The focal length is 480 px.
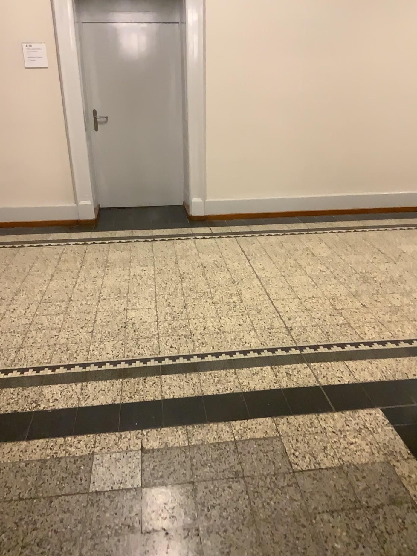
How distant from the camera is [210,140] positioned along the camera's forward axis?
16.1ft

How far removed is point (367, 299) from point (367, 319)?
30 centimetres

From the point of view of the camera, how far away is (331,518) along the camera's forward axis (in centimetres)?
172

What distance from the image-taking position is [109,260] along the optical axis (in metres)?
4.06

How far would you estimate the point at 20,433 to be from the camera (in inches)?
83.7

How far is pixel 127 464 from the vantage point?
1949mm

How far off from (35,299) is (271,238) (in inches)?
89.1

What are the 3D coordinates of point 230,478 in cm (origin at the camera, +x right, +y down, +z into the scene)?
(9, 79, 188)

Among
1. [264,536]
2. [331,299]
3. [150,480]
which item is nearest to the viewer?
[264,536]

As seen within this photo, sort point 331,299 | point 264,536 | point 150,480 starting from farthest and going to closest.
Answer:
point 331,299 > point 150,480 > point 264,536

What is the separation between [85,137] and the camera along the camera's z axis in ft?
15.7

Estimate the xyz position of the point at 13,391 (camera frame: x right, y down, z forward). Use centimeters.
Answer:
(-98, 57, 241)

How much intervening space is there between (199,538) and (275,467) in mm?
442

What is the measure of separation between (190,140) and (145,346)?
2730 mm

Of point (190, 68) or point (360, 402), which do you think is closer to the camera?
point (360, 402)

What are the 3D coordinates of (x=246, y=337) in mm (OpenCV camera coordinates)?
(231, 358, 2892)

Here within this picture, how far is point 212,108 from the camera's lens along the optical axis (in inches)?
190

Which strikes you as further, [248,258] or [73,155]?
[73,155]

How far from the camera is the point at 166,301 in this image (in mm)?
3343

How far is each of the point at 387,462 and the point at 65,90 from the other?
13.9ft

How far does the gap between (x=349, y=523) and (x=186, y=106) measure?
4140 mm

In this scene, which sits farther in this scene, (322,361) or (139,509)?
(322,361)

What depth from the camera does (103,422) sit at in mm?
2192
